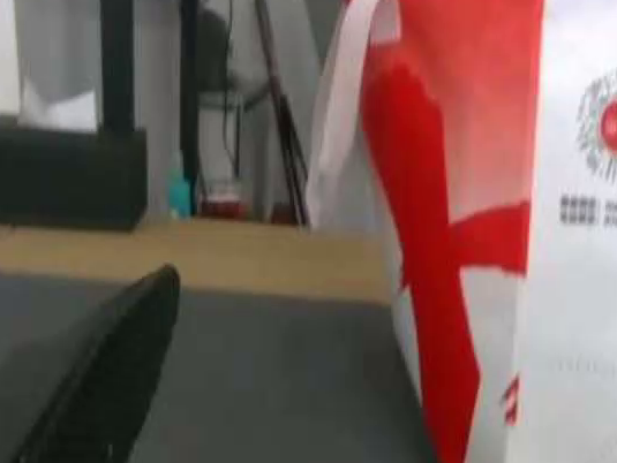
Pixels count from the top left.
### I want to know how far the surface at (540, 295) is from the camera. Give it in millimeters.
287 mm.

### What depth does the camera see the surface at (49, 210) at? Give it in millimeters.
774 mm.

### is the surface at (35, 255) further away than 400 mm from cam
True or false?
True.

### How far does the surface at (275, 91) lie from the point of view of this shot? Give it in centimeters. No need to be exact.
296 cm.

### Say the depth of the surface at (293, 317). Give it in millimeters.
588 mm.

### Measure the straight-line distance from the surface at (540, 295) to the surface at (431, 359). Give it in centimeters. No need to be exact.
8 cm.

